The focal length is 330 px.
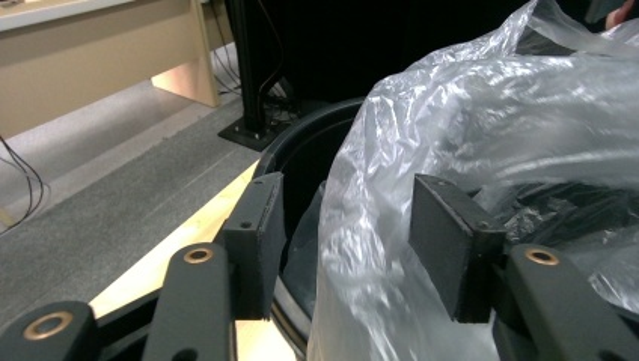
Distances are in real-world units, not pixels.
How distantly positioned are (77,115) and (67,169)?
0.553 metres

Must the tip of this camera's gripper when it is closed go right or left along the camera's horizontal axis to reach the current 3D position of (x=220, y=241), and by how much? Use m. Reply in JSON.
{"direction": "left", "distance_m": 0.032}

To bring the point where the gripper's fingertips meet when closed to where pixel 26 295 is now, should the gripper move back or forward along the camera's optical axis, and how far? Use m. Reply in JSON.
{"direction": "forward", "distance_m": 1.000}

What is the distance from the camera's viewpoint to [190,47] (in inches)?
70.54

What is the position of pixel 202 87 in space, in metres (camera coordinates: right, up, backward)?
(-0.728, 0.579, -2.038)

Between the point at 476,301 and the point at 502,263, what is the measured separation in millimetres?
11

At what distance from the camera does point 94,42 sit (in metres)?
1.371

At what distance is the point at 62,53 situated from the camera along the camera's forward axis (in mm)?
1293

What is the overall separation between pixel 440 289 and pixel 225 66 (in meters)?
2.260

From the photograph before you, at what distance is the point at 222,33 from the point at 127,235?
1.252 meters

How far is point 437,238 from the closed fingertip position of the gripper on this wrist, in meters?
0.037

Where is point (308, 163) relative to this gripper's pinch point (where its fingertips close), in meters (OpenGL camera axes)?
(-0.018, 0.021, -0.144)

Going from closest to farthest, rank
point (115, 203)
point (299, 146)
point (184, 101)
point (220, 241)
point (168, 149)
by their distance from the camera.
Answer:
point (220, 241) < point (299, 146) < point (115, 203) < point (168, 149) < point (184, 101)

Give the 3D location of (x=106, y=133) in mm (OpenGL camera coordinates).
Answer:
(-1207, 269, -1840)

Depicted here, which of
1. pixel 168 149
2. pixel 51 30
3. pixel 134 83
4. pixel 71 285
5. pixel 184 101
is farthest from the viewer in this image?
pixel 184 101

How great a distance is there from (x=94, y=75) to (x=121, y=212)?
0.615 metres

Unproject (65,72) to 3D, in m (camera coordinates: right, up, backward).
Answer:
(-1.039, 0.441, -1.327)

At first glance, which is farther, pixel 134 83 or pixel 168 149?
pixel 168 149

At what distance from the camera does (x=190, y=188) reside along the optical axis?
1510mm

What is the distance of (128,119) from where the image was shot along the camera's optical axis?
194.9 centimetres

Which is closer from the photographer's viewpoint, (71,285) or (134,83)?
(71,285)

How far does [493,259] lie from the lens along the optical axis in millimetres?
71

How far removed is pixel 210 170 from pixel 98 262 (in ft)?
1.981

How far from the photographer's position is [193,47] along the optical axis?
71.03 inches

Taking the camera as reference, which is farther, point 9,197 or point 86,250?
point 9,197

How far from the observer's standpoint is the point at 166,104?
2.081 m

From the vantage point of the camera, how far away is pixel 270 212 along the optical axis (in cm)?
8.2
